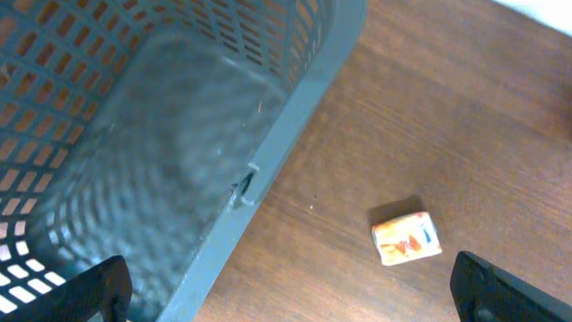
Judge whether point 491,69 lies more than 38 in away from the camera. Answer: no
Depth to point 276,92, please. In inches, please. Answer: That's 17.5 in.
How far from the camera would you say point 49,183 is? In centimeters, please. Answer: Roughly 43.2 cm.
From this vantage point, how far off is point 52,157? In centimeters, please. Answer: Maybe 41.5 cm.
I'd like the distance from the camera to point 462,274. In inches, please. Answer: Looks like 3.5 in.
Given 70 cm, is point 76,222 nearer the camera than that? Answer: yes
